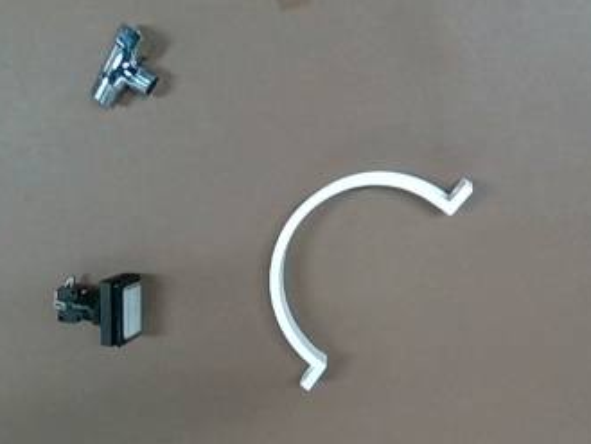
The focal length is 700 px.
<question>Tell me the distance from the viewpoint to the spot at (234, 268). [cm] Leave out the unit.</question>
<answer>54.1</answer>
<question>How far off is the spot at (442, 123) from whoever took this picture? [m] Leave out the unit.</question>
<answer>0.509</answer>
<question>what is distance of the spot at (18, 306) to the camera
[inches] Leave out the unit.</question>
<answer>22.2</answer>
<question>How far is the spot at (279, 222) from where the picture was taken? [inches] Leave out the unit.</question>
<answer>21.0</answer>
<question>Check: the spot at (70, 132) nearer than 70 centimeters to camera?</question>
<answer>yes</answer>
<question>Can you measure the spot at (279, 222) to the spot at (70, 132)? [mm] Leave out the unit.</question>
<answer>169</answer>
